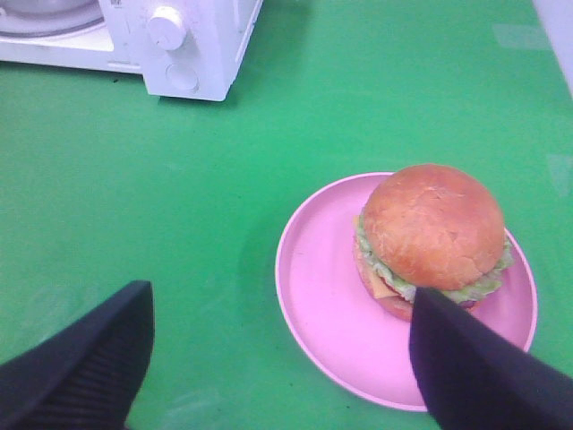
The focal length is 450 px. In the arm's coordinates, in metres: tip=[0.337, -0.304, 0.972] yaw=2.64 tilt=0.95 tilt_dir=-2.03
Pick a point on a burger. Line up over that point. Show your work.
Burger: at (431, 236)
Going straight down, the gripper lands at: (298, 426)
Gap right in the image ≈ 0.087 m
Gap up in the image ≈ 0.097 m
Image right, in the arm's axes = (cos(yaw), sin(yaw)) = (cos(2.64), sin(2.64)) = (-0.877, 0.481)
Image up, in the arm's axes = (-sin(yaw), cos(yaw)) = (-0.481, -0.877)
Move = gap right × image right + gap up × image up = 0.087 × (-0.877, 0.481) + 0.097 × (-0.481, -0.877) = (-0.123, -0.043) m
Target = tip + move = (0.337, -0.304) + (-0.123, -0.043) = (0.214, -0.347) m
Length of the move = √((-0.123)² + (-0.043)²) = 0.130 m
Lined up before moving (within 0.02 m)? 0.130 ≥ 0.02, so no
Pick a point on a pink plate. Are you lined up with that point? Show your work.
Pink plate: at (331, 305)
Going straight down, the gripper lands at: (298, 426)
Gap right in the image ≈ 0.027 m
Gap up in the image ≈ 0.082 m
Image right, in the arm's axes = (cos(yaw), sin(yaw)) = (cos(2.64), sin(2.64)) = (-0.877, 0.481)
Image up, in the arm's axes = (-sin(yaw), cos(yaw)) = (-0.481, -0.877)
Move = gap right × image right + gap up × image up = 0.027 × (-0.877, 0.481) + 0.082 × (-0.481, -0.877) = (-0.063, -0.059) m
Target = tip + move = (0.337, -0.304) + (-0.063, -0.059) = (0.274, -0.363) m
Length of the move = √((-0.063)² + (-0.059)²) = 0.086 m
Lined up (within 0.02 m)? 0.086 ≥ 0.02, so no
